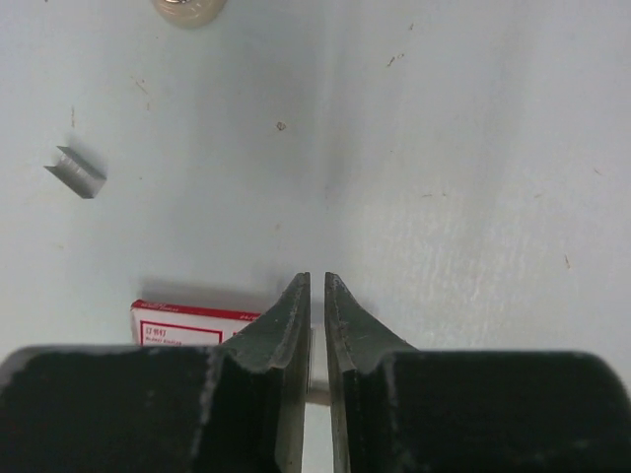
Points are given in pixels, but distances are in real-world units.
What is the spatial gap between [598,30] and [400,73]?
0.267 feet

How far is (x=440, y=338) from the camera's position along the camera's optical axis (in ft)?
0.60

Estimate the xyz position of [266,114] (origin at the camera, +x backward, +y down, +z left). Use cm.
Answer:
(-17.7, -5.7, 2.5)

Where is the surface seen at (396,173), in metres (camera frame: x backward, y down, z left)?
(-0.175, -0.030, -0.035)

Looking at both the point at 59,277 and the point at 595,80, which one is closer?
the point at 595,80

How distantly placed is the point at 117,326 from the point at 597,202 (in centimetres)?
23.9

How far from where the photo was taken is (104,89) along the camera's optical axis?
184 mm

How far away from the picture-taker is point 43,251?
0.20 metres

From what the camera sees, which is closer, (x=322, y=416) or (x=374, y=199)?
(x=374, y=199)

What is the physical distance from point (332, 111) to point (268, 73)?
1.34 inches

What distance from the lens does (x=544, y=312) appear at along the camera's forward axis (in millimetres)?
177

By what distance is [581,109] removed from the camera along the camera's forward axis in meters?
0.16

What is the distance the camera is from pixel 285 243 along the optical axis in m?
0.18

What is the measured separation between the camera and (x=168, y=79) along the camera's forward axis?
0.590ft

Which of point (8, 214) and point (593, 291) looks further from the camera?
point (8, 214)

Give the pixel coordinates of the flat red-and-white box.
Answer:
(186, 321)

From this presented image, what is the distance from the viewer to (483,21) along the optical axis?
0.530 ft

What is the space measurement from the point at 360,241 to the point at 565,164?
95 millimetres
